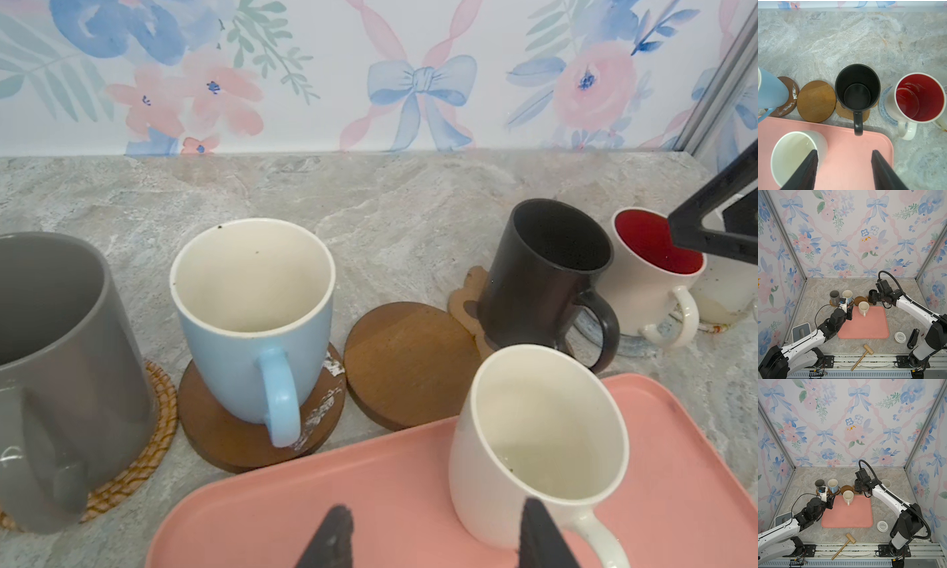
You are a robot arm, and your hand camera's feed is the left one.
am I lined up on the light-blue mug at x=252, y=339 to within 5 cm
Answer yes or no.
no
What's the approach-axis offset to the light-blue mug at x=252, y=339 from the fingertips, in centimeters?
~11.8 cm
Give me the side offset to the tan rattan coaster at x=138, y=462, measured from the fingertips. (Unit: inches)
6.7 in left
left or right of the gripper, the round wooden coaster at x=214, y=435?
left
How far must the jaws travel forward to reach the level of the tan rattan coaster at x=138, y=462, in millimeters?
~132 mm
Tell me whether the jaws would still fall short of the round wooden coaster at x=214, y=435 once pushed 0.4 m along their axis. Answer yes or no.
no
